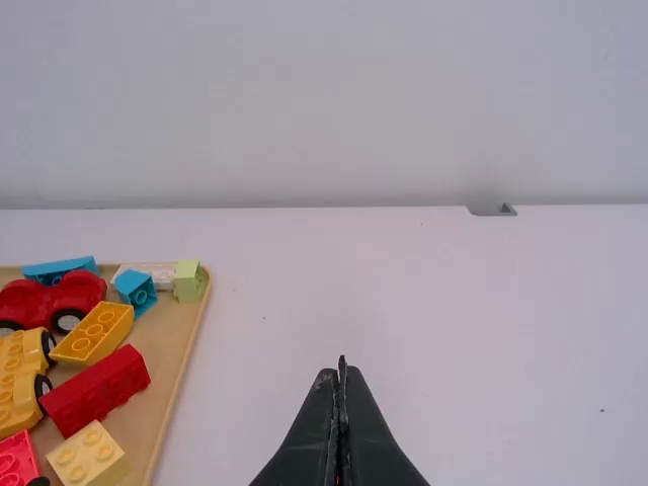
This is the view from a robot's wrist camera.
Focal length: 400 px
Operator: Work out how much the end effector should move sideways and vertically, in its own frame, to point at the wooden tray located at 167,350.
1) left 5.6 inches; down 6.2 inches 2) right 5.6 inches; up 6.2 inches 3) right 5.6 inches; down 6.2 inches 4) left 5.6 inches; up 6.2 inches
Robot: 1)
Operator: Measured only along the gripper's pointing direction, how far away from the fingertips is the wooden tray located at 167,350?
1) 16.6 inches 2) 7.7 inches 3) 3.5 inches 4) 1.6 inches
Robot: 2)
